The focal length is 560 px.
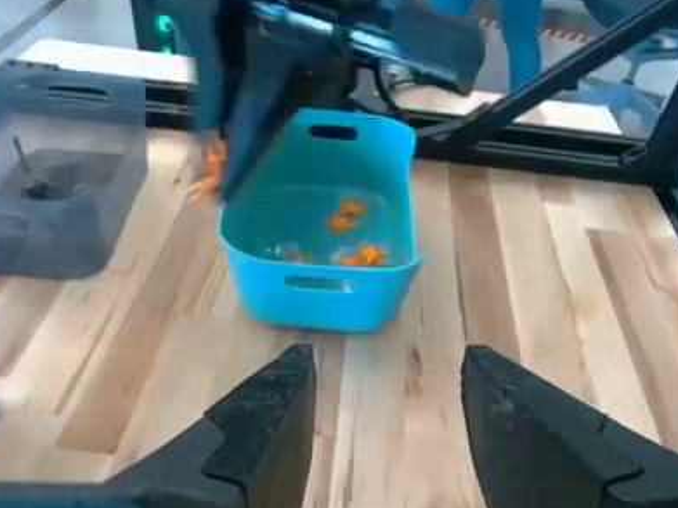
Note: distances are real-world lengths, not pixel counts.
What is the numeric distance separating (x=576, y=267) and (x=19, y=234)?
0.457 meters

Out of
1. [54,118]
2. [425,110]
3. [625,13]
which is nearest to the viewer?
[54,118]

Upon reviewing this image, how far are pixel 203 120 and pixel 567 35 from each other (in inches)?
141.91

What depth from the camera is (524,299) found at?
1.540 feet

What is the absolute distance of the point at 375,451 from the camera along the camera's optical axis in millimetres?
353

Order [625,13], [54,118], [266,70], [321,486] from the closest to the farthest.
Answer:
[266,70] < [321,486] < [54,118] < [625,13]

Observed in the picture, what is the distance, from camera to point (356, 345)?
0.417 m

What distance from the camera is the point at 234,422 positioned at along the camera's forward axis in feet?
0.236

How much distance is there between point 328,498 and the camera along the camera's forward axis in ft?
1.075

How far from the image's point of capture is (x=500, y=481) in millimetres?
86

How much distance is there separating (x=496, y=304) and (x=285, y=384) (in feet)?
1.319

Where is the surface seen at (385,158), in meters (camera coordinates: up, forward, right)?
(0.088, 0.524, 0.043)

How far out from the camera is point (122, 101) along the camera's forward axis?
53.7cm

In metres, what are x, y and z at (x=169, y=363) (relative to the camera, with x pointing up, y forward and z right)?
(-0.077, 0.392, -0.119)

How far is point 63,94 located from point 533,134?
1.619ft

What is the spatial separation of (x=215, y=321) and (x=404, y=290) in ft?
0.474

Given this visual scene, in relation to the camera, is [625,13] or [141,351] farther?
[625,13]

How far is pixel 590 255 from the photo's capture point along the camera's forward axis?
20.41 inches

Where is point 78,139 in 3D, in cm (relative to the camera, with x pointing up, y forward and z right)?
(11.5, 57.2, -26.2)

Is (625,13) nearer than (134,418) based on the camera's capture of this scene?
No

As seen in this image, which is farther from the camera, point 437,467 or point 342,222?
point 342,222

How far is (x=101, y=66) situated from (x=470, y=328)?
577mm

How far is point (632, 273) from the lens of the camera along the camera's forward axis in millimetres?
506
